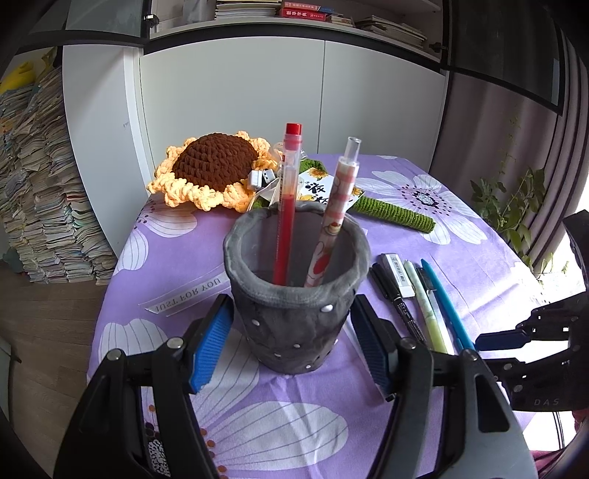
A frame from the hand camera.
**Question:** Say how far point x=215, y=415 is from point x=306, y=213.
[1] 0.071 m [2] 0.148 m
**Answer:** [2] 0.148 m

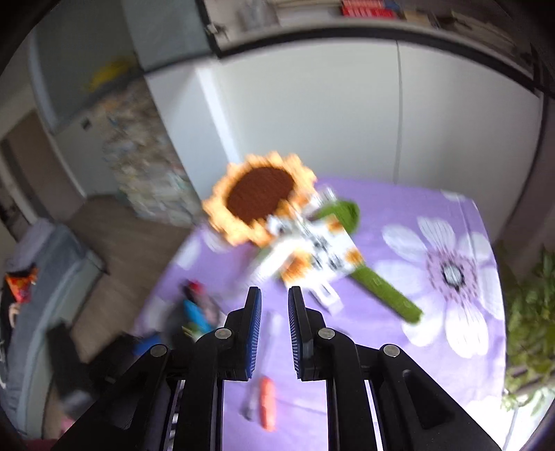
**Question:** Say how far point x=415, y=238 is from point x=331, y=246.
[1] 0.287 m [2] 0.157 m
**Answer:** [2] 0.157 m

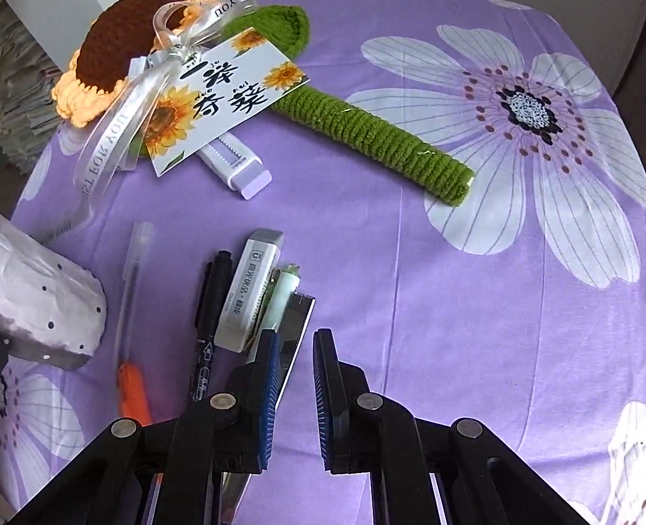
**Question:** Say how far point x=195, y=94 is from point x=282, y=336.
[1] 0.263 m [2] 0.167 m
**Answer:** [2] 0.167 m

